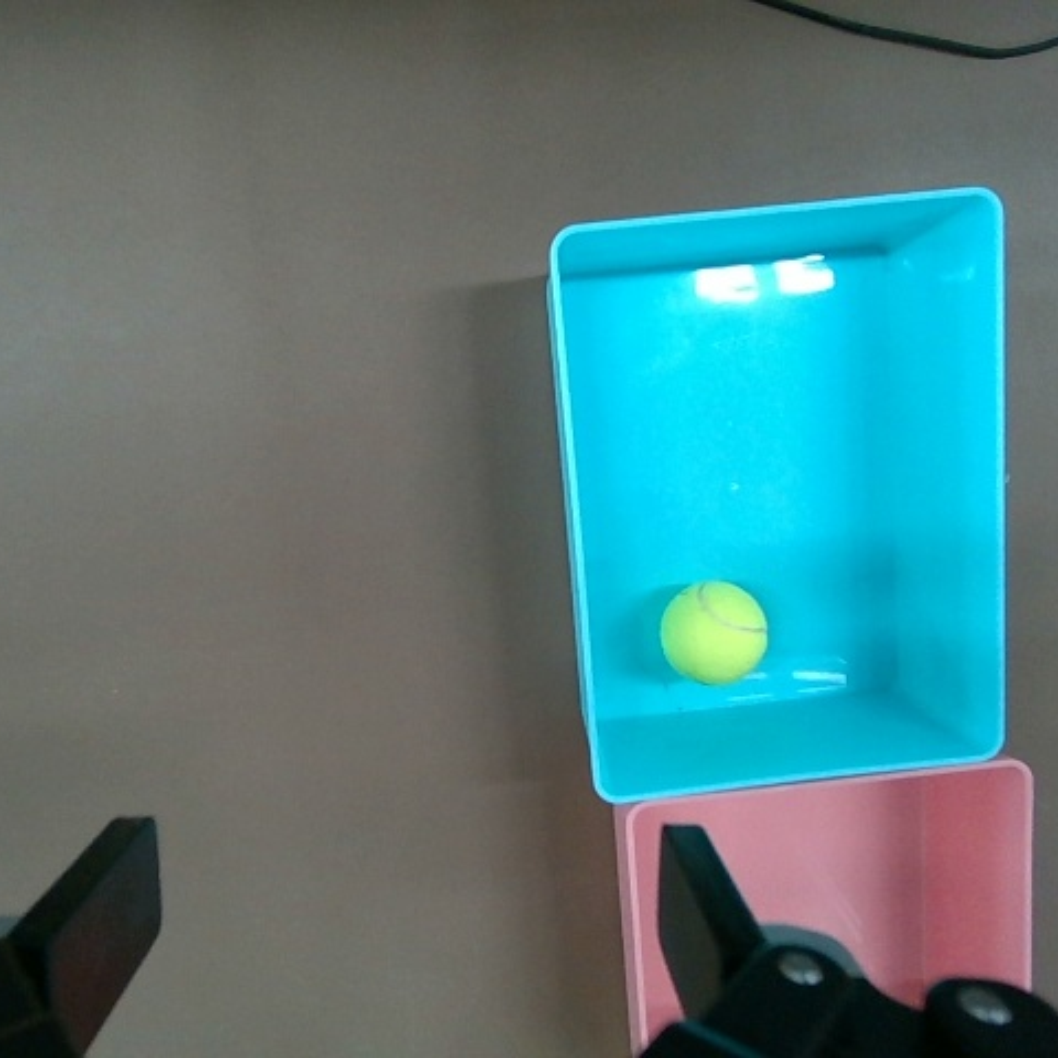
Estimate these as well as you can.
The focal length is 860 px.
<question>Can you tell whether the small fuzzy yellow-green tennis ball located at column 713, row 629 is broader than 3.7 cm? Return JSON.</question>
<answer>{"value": true}</answer>
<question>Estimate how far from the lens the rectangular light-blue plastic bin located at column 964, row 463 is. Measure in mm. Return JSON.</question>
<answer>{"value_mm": 495}</answer>
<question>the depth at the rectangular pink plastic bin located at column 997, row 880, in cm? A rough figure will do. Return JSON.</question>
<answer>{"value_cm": 53}</answer>
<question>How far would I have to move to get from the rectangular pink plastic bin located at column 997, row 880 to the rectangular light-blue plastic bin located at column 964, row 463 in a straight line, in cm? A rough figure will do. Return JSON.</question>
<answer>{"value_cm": 26}</answer>
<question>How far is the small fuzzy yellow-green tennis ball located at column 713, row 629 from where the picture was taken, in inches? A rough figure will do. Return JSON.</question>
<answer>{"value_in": 21}</answer>
